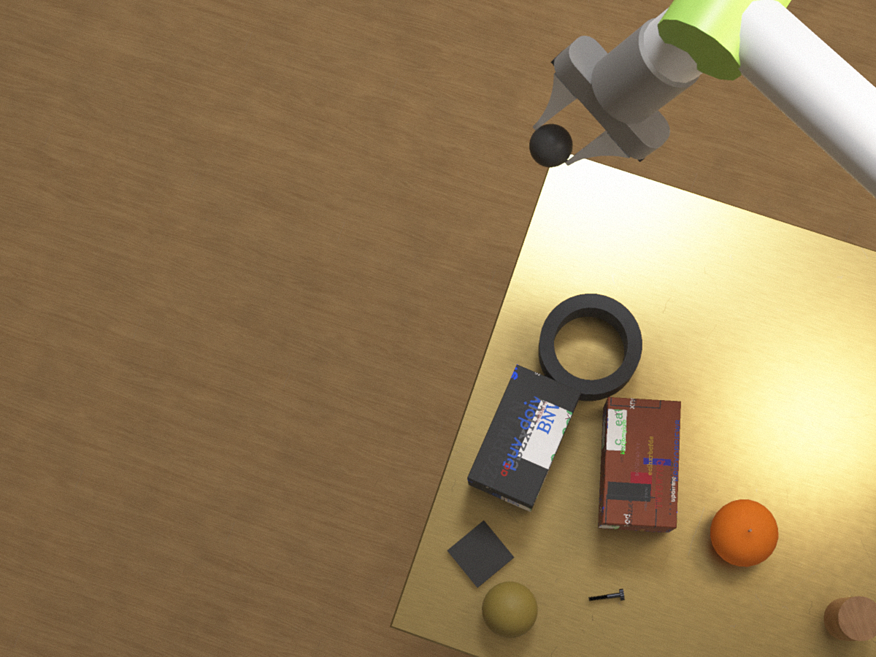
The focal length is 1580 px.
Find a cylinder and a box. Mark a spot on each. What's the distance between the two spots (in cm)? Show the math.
Cylinder: at (851, 618), depth ≈ 154.1 cm
Box: at (523, 437), depth ≈ 158.0 cm
Offset across the image ≈ 36.3 cm
Depth offset = 158.0 - 154.1 = 3.9 cm
Total distance = sqrt(offset across the image^2 + depth offset^2) = sqrt(36.3^2 + 3.9^2) = 36.5 cm
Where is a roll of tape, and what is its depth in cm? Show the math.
Location: (602, 312)
Opposite edges: (548, 315), (633, 374)
Size in the image = sqrt((633 - 548)^2 + (374 - 315)^2) = 103 px
Actual size ≈ 10.6 cm
Depth = focal length * actual size / size in the image = 1580 * 10.6 / 103 = 162.6 cm
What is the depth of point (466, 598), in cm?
162.7
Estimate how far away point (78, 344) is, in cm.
264.2
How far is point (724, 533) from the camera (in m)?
1.576
